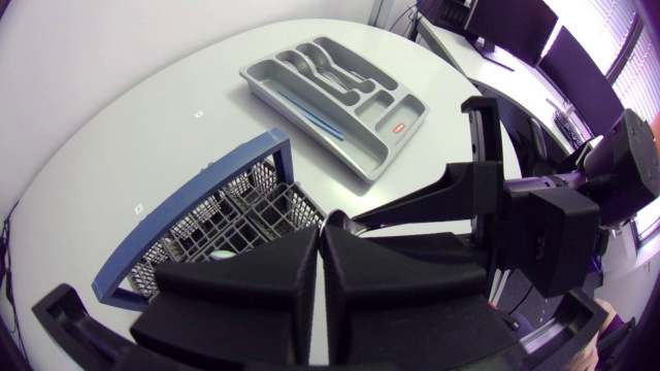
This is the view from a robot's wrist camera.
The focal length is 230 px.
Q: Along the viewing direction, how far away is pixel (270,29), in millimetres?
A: Estimated at 672 mm.
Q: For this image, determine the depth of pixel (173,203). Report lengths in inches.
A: That's 5.1 in.
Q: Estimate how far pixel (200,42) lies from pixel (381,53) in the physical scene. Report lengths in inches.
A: Best guess: 22.6 in.
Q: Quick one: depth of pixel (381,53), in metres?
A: About 0.678 m from the camera.
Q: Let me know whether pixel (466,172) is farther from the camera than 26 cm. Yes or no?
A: No.
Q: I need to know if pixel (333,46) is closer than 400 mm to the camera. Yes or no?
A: No.
